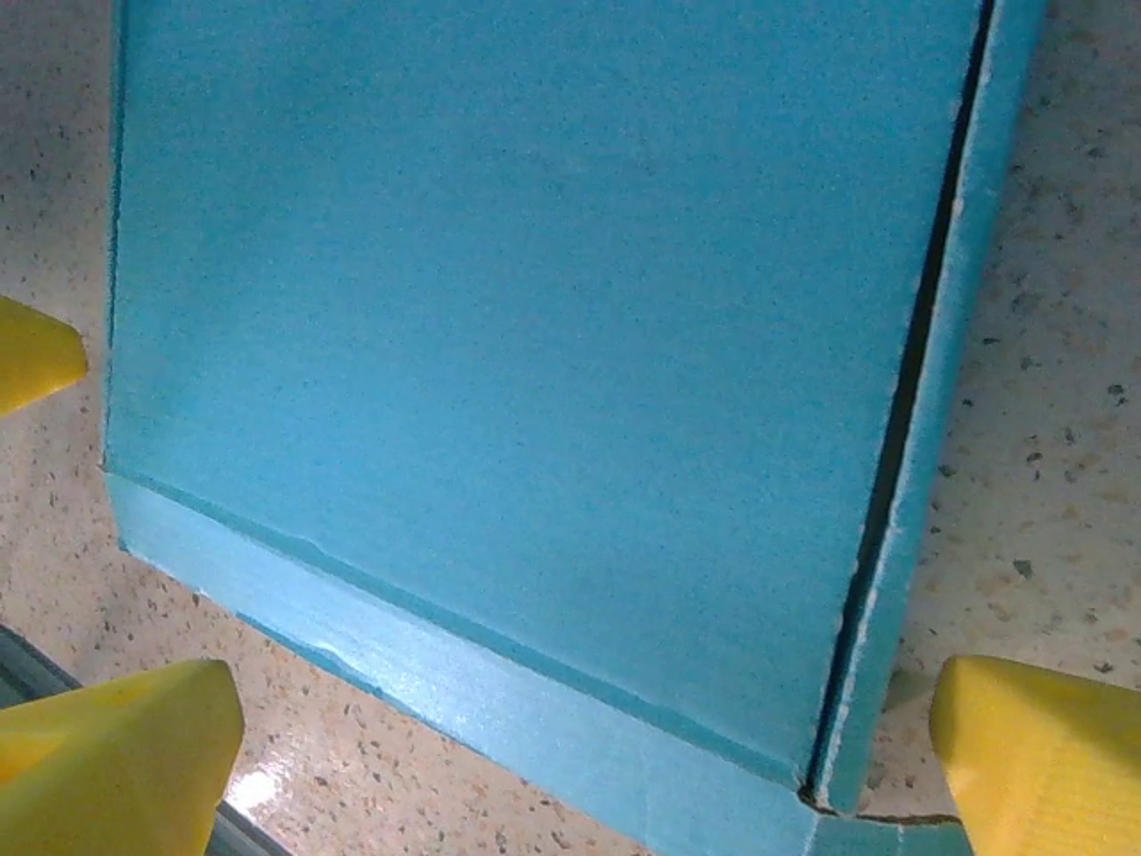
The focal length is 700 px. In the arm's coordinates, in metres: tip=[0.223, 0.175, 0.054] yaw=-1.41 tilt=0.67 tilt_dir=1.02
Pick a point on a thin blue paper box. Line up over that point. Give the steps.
Thin blue paper box: pixel (537, 321)
Where the gripper would land: (641, 654)
Offset right in the image ≈ -0.018 m
Offset up in the image ≈ 0.052 m
Image right, in the arm's axes = (cos(yaw), sin(yaw)) = (cos(-1.41), sin(-1.41)) = (0.160, -0.987)
Image up, in the arm's axes = (-sin(yaw), cos(yaw)) = (0.987, 0.160)
Move = offset right × image right + offset up × image up = -0.018 × (0.160, -0.987) + 0.052 × (0.987, 0.160) = (0.048, 0.026) m
New position = tip + move = (0.223, 0.175) + (0.048, 0.026) = (0.271, 0.201) m
Length of the move = √(0.048² + 0.026²) = 0.055 m
Lined up already (within 0.02 m)? 0.055 ≥ 0.02, so no
